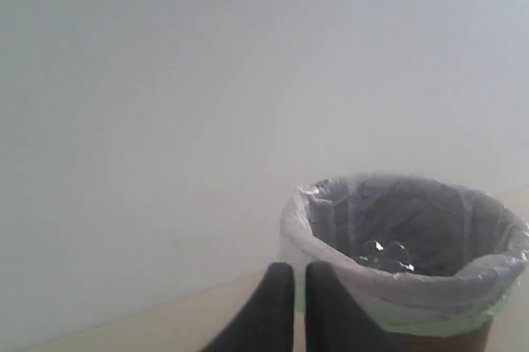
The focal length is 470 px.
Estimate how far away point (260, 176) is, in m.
0.775
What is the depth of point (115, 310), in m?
0.722
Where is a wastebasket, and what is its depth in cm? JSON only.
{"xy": [429, 253], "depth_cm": 61.5}
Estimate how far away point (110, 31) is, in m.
0.577
